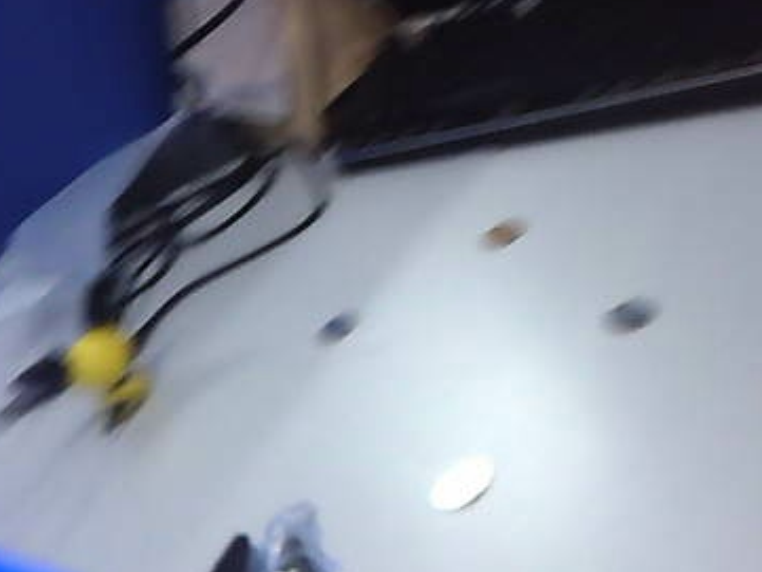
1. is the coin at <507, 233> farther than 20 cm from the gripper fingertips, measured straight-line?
yes
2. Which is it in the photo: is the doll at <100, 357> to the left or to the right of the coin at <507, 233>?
left
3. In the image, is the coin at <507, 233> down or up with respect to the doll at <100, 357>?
up
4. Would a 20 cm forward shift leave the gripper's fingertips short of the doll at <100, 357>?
yes
